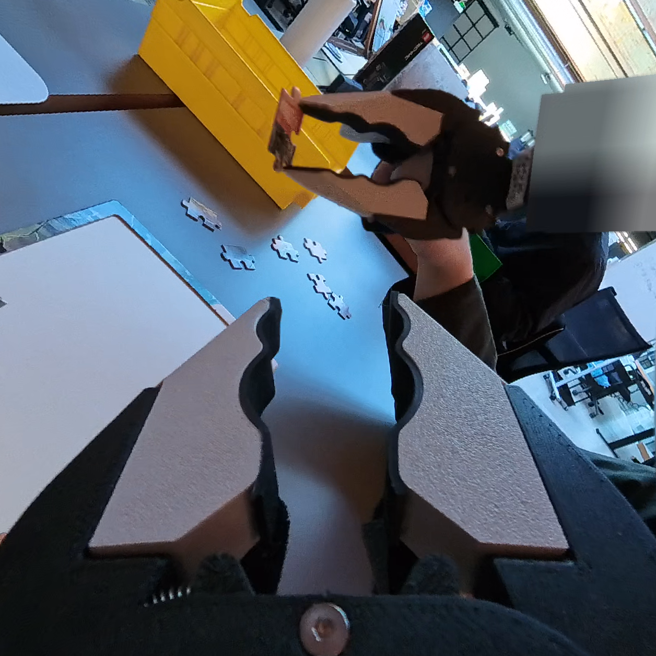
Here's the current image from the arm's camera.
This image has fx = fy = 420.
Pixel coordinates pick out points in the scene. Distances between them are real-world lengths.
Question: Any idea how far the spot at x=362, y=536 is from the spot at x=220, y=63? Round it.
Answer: about 56 centimeters

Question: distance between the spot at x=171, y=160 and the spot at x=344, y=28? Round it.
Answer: about 459 centimeters

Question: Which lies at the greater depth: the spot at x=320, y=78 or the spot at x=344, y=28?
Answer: the spot at x=344, y=28

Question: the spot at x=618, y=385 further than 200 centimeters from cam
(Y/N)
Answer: Y

